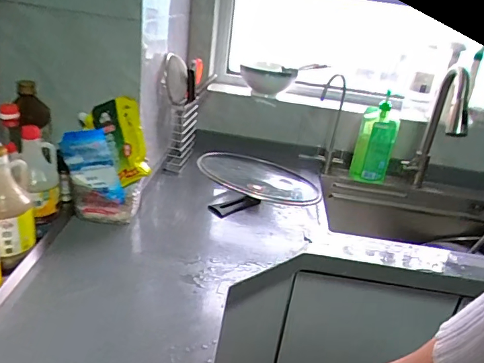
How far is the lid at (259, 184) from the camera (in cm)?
110.7
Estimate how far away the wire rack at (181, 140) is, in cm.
121.2
